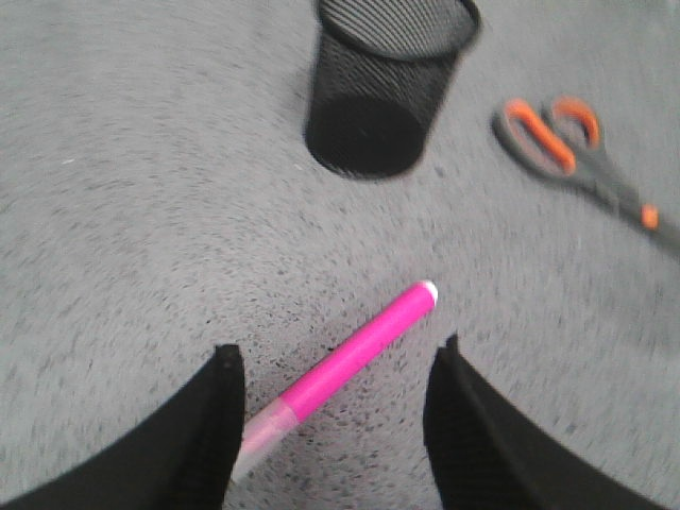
- How far away from the viewer does the bin seen at (x=387, y=79) sit, in mm?
- Along the camera's viewing axis, the bin seen at (x=387, y=79) is 260 millimetres out.
- How far does the pen seen at (x=351, y=368) lie from the point of view of this shot, in mm?
- The scene depth at the pen seen at (x=351, y=368) is 247 millimetres.
- What's the spatial distance between the pen seen at (x=351, y=368) and the bin seen at (x=387, y=79), in mm?
- The estimated distance from the bin seen at (x=387, y=79) to the pen seen at (x=351, y=368) is 142 millimetres.
- Report the point-to-point distance between the spot at (x=168, y=316) and the spot at (x=105, y=330). Give it in mm.
- The 3D distance between the spot at (x=168, y=316) and the spot at (x=105, y=330) comes to 29 millimetres.
- Give me the direct distance from the spot at (x=521, y=166) to the spot at (x=132, y=209). Give it in mm.
- From the spot at (x=521, y=166) to the spot at (x=132, y=209) it is 245 millimetres.
- Of the spot at (x=132, y=209) and the spot at (x=521, y=166), which one is farther from the camera?
- Of the spot at (x=521, y=166) and the spot at (x=132, y=209), the more distant from the viewpoint is the spot at (x=521, y=166).
